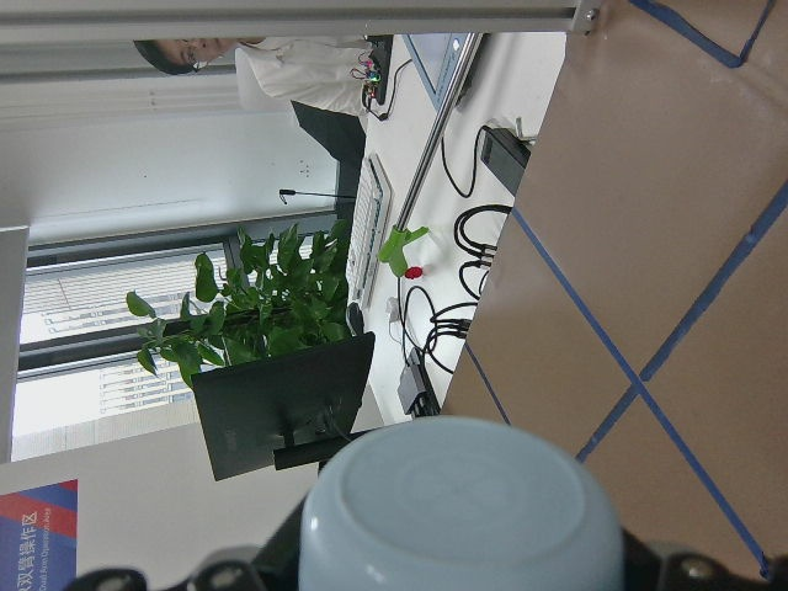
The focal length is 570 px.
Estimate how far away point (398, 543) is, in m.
0.10
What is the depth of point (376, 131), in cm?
123.9
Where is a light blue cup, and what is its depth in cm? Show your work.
Location: (456, 504)
Opposite edges: (305, 504), (610, 504)
Size in pixels = 610 - 305 = 305 px
Physical size ~ 6.0 cm
Depth = focal length * physical size / size in pixels = 570 * 6.0 / 305 = 11.2 cm
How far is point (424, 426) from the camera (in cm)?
13.3
